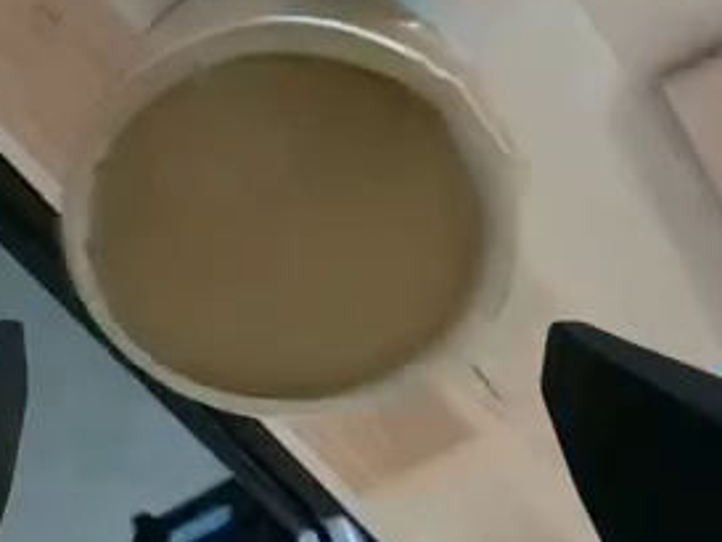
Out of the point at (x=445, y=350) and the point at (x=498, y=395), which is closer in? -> The point at (x=445, y=350).
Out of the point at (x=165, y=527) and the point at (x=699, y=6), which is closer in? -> The point at (x=699, y=6).
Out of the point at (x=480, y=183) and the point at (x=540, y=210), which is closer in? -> The point at (x=480, y=183).
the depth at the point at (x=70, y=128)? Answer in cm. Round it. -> 21 centimetres, roughly.
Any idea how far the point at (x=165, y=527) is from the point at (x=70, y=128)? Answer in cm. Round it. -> 36 centimetres or so.
